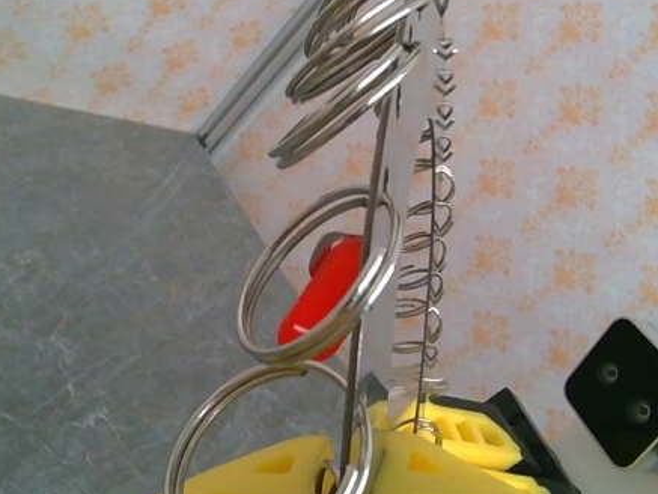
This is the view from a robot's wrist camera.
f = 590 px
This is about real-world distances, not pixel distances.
- pixel (179,256) distance from pixel (0,211): 7.5 inches.
- pixel (354,146) distance to camera: 32.1 inches.
- 3D distance between pixel (354,146) and pixel (598,265): 13.7 inches.
- estimated depth of pixel (603,64): 25.8 inches.
